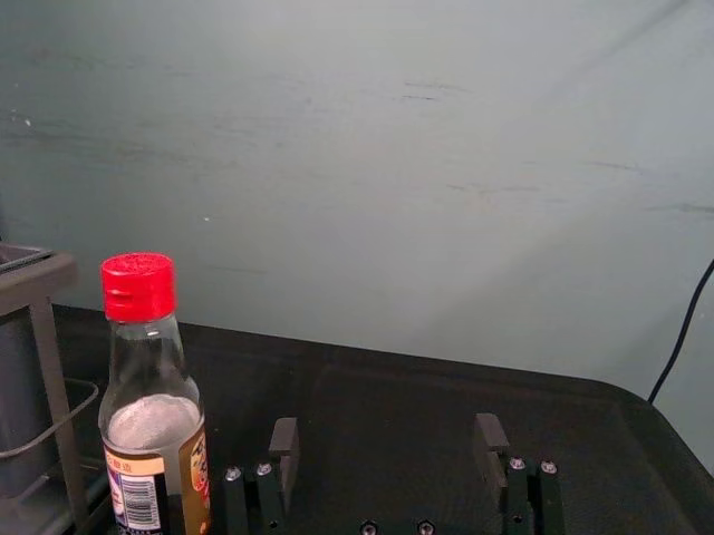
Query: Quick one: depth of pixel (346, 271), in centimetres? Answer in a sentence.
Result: The camera's distance to pixel (346, 271) comes out to 80.2 centimetres.
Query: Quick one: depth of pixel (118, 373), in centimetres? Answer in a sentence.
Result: The camera's distance to pixel (118, 373) comes out to 20.1 centimetres.
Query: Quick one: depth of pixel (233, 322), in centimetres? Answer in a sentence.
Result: The camera's distance to pixel (233, 322) comes out to 87.0 centimetres.
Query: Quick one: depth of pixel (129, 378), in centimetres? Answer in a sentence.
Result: The camera's distance to pixel (129, 378) comes out to 20.0 centimetres.
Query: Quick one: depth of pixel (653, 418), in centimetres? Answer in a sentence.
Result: The camera's distance to pixel (653, 418) comes out to 42.3 centimetres.
